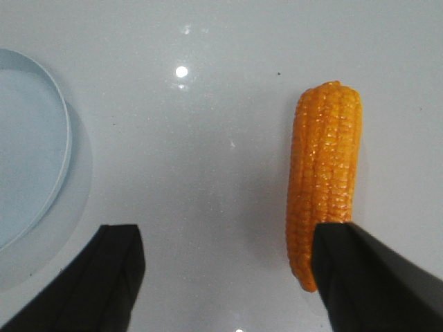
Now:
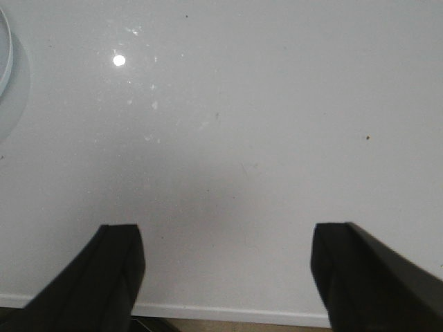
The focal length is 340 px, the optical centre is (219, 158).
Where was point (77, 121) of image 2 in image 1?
[148, 221]
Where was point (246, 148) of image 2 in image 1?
hidden
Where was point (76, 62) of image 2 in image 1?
[145, 143]
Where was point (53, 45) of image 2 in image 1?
[118, 122]
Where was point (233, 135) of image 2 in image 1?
hidden
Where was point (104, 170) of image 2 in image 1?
[181, 290]
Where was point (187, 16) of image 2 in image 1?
[279, 72]
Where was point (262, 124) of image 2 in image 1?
[395, 225]
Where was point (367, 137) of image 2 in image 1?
out of view
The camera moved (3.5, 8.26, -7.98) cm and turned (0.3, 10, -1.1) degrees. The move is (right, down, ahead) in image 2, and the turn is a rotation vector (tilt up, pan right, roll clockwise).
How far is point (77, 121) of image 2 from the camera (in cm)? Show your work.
Match in image 1: (148, 221)
Lens distortion: small
Corrected for the turn = (148, 221) rotated by (-0.3, -10, 1.1) degrees = (82, 224)
Parallax in y = 224 - 121 = 103 px
Pixels from centre = 224 - 158 = 66 px
Depth = (focal length * move down - pixels from centre * move ahead) / parallax = (340 * 8.26 - 66 * (-7.98)) / 103 = (2808.4 - (-526.68)) / 103 = 3335.08 / 103 = 32.4 cm
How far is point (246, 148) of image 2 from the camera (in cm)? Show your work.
Match in image 1: hidden, so can't triangulate
Depth ~ 32.7 cm
